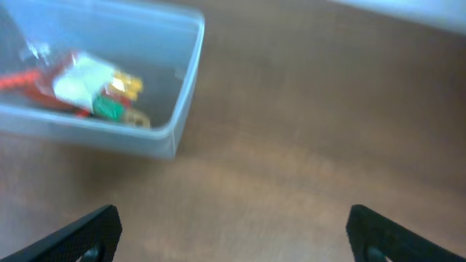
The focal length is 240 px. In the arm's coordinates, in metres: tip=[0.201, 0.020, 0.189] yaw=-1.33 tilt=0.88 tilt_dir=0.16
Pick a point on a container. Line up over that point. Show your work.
Container: at (144, 35)
Spot straight below the gripper: (213, 233)
Offset right in the picture ~ -0.118 m
Offset up in the picture ~ 0.276 m
Picture right, in the arm's axes = (cos(yaw), sin(yaw)) = (cos(-1.33), sin(-1.33)) = (0.238, -0.971)
Picture up, in the arm's axes = (-sin(yaw), cos(yaw)) = (0.971, 0.238)
Move = offset right * picture right + offset up * picture up = -0.118 * (0.238, -0.971) + 0.276 * (0.971, 0.238) = (0.240, 0.180) m
Goal = tip + move = (0.201, 0.020) + (0.240, 0.180) = (0.441, 0.200) m
Distance to move = sqrt(0.240**2 + 0.180**2) = 0.300 m
Already lined up (within 0.02 m)? 0.300 >= 0.02, so no
